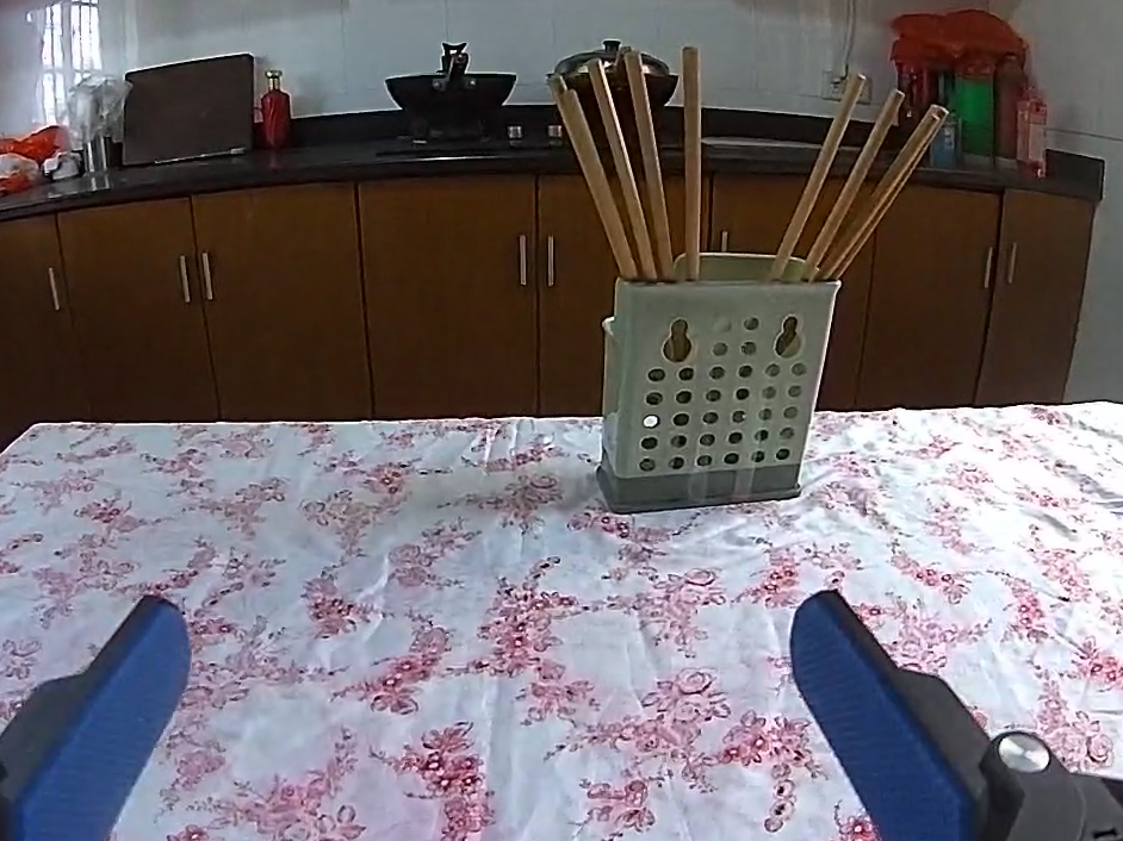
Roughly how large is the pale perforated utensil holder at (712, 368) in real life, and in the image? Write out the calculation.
Physical size: about 15.2 cm
Edges: (714, 503), (722, 253)
Size in the image = sqrt((722 - 714)^2 + (503 - 253)^2) = 250 px
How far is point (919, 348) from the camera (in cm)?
157.6
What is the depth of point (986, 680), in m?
0.266
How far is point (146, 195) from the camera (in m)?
1.447
